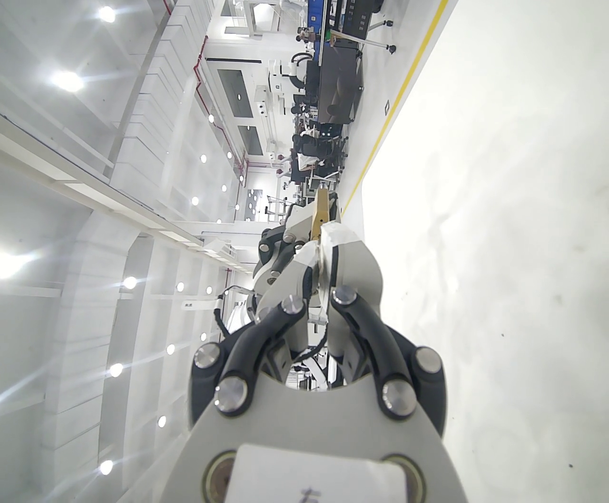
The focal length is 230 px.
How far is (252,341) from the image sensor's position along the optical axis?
0.073 meters

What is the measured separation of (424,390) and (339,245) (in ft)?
0.188

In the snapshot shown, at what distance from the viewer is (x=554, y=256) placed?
0.531ft

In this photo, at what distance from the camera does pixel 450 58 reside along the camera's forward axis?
0.942 feet

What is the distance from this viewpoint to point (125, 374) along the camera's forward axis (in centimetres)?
331.7

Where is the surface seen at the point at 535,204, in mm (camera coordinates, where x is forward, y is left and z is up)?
(177, -180, 27)

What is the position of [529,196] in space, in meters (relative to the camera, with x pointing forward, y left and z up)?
(0.183, -0.180, 0.034)

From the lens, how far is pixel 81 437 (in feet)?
8.345

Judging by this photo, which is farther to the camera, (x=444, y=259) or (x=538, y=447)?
(x=444, y=259)

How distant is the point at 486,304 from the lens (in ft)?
0.747

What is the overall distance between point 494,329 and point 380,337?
22.1 cm

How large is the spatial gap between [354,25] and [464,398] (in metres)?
3.166

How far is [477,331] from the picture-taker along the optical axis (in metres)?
0.238

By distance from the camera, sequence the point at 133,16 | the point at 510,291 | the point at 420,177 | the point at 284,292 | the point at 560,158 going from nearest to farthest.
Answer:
the point at 284,292, the point at 560,158, the point at 510,291, the point at 420,177, the point at 133,16

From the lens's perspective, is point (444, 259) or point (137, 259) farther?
point (137, 259)

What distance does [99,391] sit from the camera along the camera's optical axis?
2890 mm

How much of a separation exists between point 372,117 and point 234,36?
13.260ft
